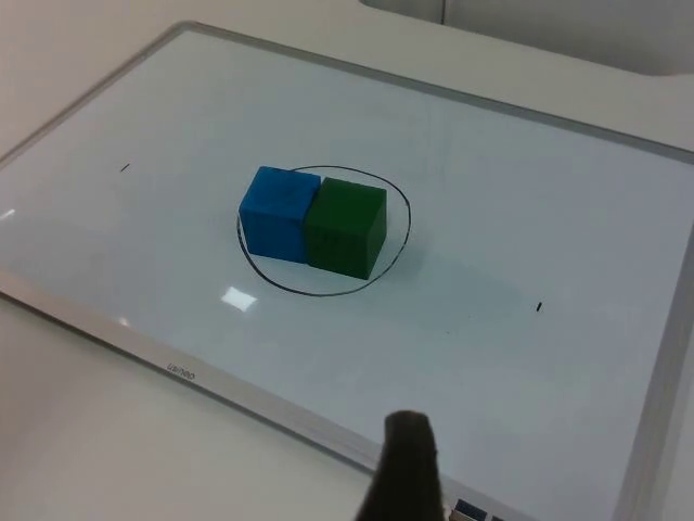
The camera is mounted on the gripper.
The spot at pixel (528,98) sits 64.5 cm from the camera.
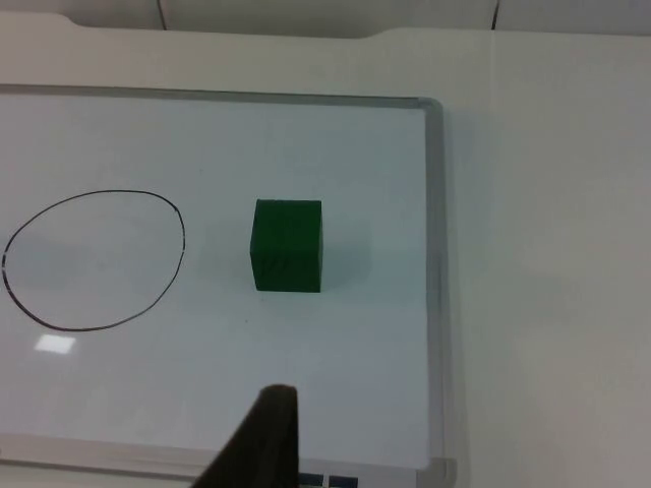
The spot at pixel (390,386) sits 41.5 cm from the camera.
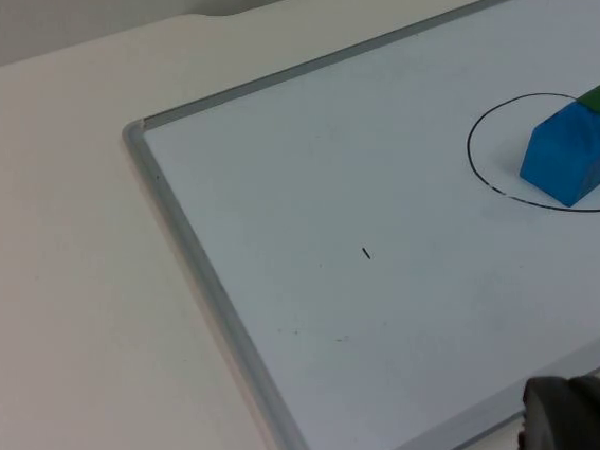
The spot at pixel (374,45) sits 66.5 cm from the camera.
